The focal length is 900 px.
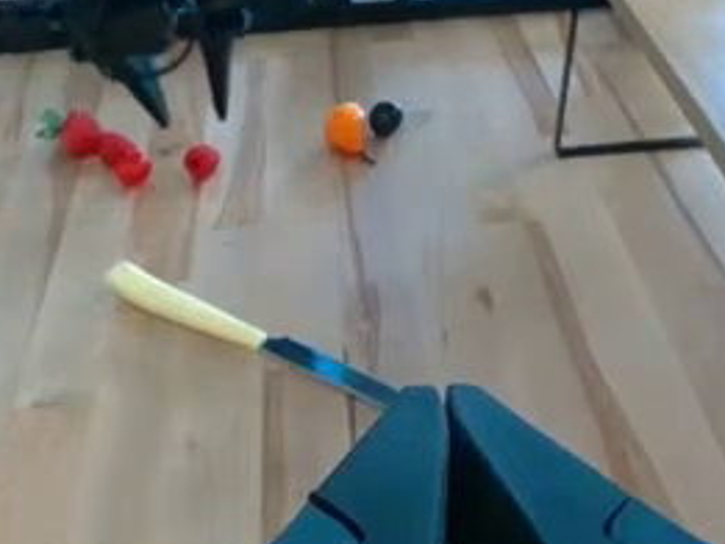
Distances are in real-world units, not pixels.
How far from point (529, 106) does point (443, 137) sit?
3.00 inches

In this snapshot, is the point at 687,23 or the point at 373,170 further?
the point at 373,170

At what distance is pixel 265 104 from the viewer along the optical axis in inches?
27.41

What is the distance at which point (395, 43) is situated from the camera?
766 mm

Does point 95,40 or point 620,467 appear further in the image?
point 95,40

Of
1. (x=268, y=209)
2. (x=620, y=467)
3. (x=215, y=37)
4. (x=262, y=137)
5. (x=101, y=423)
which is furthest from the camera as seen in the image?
(x=262, y=137)

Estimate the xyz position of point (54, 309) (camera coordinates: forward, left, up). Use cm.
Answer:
(52.4, 17.8, -2.2)

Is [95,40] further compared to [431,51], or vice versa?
[431,51]

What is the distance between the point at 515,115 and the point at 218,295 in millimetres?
275

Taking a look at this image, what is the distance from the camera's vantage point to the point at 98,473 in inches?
17.01

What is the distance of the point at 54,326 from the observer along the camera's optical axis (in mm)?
513

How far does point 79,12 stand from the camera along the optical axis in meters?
0.467

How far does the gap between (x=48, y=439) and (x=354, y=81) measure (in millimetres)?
386

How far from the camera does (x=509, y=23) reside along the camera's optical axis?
784mm

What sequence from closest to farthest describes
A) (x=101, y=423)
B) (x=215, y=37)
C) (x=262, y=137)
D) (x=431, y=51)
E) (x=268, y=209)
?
(x=101, y=423)
(x=215, y=37)
(x=268, y=209)
(x=262, y=137)
(x=431, y=51)

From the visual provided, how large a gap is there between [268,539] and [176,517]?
0.044 meters

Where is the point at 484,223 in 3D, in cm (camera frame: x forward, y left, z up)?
(56.9, -7.7, 3.1)

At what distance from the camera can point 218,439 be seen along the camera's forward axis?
0.445 metres

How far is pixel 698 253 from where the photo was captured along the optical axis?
1.766 feet

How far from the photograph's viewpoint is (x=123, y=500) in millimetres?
420

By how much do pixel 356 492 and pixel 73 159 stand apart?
616 millimetres

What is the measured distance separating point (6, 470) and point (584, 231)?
354 mm

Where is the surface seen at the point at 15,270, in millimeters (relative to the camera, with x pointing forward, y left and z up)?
(553, 212, 1)
